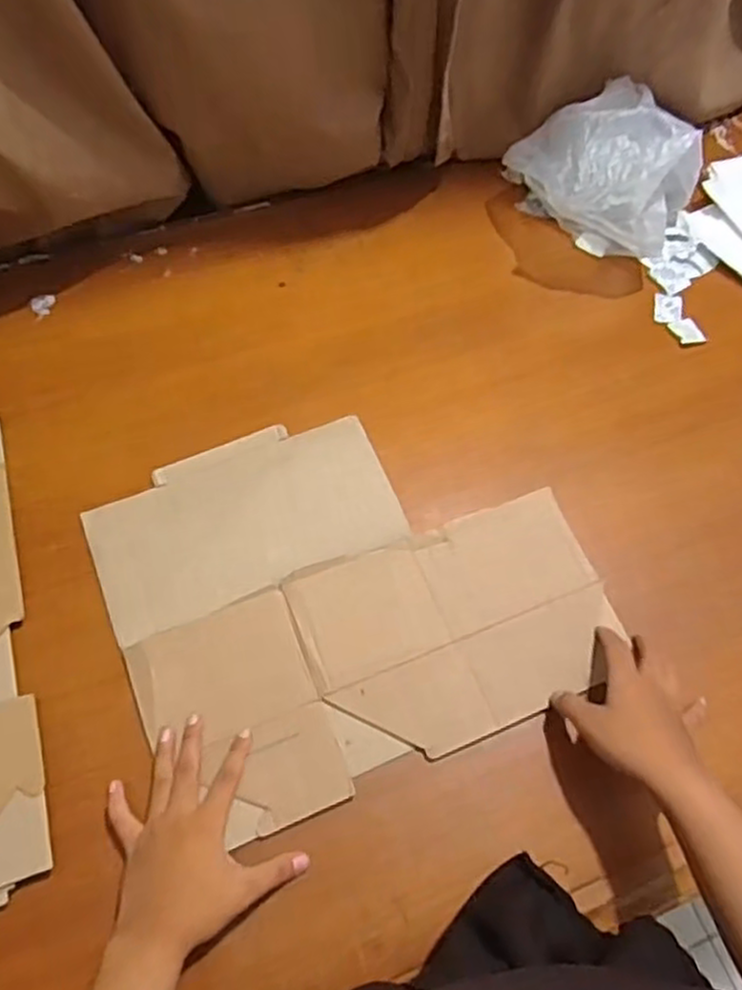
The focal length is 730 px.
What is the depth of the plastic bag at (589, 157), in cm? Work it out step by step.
Endpoints: (506, 151), (661, 250)
Actual span ~ 19.6 cm
Span in the image = sqrt((661 - 506)**2 + (250 - 151)**2) = 184 px
Distance from the camera = focal length * actual span / span in the image = 730 * 19.6 / 184 = 77.8 cm
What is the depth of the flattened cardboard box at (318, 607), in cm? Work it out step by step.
Endpoints: (135, 703), (562, 510)
Actual span ~ 40.1 cm
Span in the image = sqrt((562 - 135)**2 + (703 - 510)**2) = 469 px
Distance from the camera = focal length * actual span / span in the image = 730 * 40.1 / 469 = 62.4 cm
